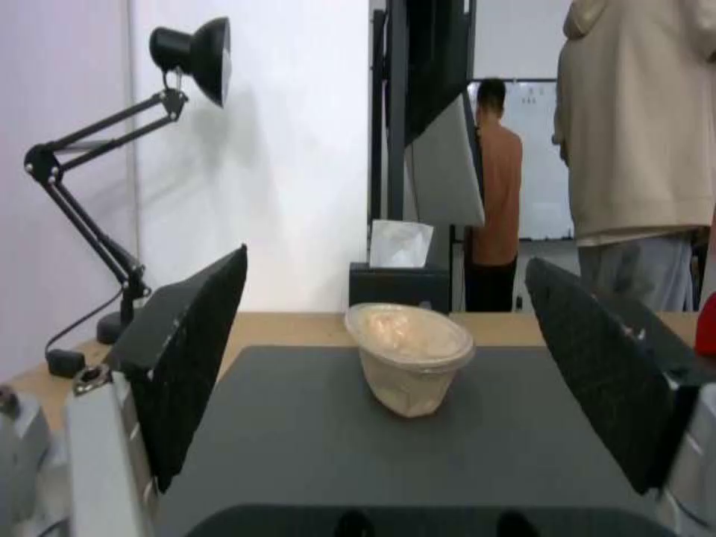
**Question:** From where this photo was taken, how far away is pixel <344, 427>?
A) 39.8cm B) 15.7cm C) 63.4cm D) 25.0cm
**Answer:** A

**Question:** What depth does the camera see pixel <368, 291> at?
A) 72.4cm B) 44.7cm C) 27.5cm D) 117.5cm
**Answer:** A

**Question:** depth from camera for pixel <624, 228>
A) 114.0cm B) 56.7cm
**Answer:** A

**Question:** how far away is pixel <478, 209> from the camera in this shot
A) 98.8cm B) 191.3cm
**Answer:** B

